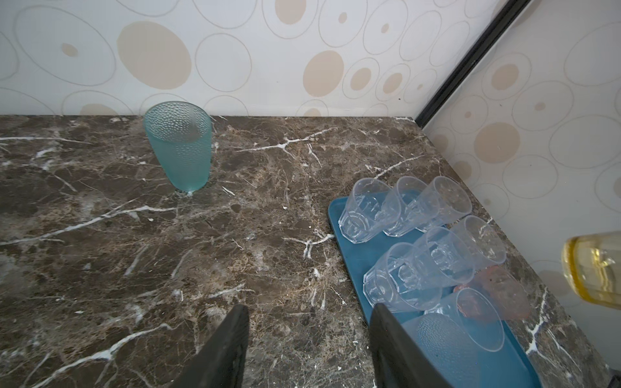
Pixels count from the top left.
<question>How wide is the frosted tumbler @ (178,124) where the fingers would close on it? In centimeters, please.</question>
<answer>7.6 centimeters wide.</answer>
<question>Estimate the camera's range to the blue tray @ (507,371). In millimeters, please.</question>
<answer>It's about 356 millimeters away.</answer>
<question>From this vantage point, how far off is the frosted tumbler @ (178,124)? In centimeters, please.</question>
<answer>The camera is 31.9 centimeters from the frosted tumbler @ (178,124).</answer>
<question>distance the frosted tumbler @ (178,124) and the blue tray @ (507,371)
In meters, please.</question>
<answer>Looks like 0.636 meters.</answer>
